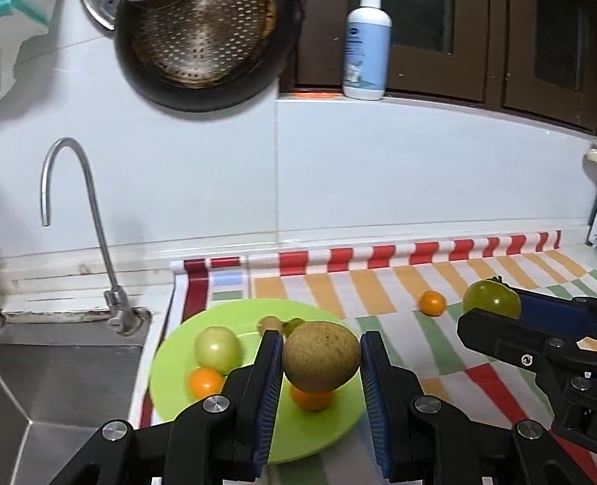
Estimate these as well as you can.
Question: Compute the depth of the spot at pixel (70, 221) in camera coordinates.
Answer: 42.3 cm

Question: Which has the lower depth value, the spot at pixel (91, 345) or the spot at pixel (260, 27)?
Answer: The spot at pixel (260, 27)

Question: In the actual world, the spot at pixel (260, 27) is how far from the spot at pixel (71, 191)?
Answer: 33.4 cm

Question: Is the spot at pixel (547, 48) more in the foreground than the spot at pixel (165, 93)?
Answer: No

